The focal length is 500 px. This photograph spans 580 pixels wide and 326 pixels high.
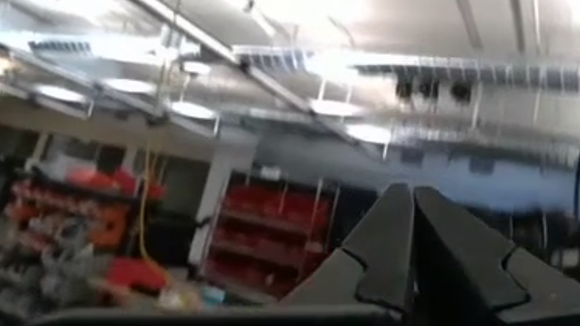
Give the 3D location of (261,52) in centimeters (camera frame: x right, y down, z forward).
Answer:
(-25.2, -102.3, 465.5)

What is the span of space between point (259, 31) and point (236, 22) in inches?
8.41

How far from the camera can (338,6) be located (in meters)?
3.778

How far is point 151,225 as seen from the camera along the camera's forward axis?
12.144ft

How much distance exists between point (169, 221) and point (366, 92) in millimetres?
2290

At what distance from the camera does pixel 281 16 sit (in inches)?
163.56

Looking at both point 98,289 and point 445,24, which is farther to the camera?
point 445,24

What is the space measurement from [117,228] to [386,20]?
7.858 feet

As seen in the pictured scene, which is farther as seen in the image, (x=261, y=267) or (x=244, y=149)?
(x=244, y=149)

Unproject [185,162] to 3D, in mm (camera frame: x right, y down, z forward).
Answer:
(-1185, -21, 6097)

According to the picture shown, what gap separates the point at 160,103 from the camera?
6.136 m

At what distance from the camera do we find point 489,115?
4.635 meters

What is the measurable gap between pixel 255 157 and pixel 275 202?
2.042ft

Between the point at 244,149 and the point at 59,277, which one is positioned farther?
the point at 244,149

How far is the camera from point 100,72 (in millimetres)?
5960

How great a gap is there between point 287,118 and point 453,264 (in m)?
6.078

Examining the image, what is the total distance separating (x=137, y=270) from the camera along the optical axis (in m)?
3.314

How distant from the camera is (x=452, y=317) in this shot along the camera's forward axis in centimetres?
7.7

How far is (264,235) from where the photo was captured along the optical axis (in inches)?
231.73

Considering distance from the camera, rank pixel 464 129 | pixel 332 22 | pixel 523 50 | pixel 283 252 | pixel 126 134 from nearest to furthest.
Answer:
pixel 523 50
pixel 332 22
pixel 464 129
pixel 283 252
pixel 126 134

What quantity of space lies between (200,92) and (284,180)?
1417mm

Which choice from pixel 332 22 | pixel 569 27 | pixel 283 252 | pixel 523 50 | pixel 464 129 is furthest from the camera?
pixel 283 252

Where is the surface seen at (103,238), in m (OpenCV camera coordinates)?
(-1.158, 0.466, 3.417)
